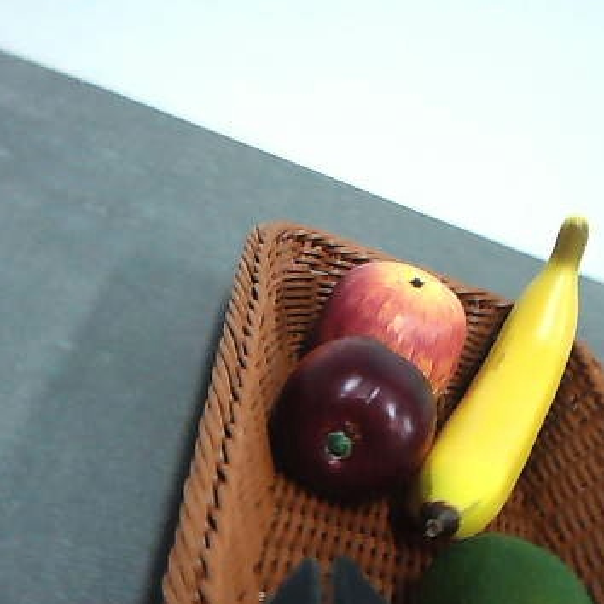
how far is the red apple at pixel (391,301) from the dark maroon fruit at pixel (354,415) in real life Just about 7.6 centimetres.
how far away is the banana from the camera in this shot Depth: 30.1 centimetres.
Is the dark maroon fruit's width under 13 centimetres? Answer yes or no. Yes
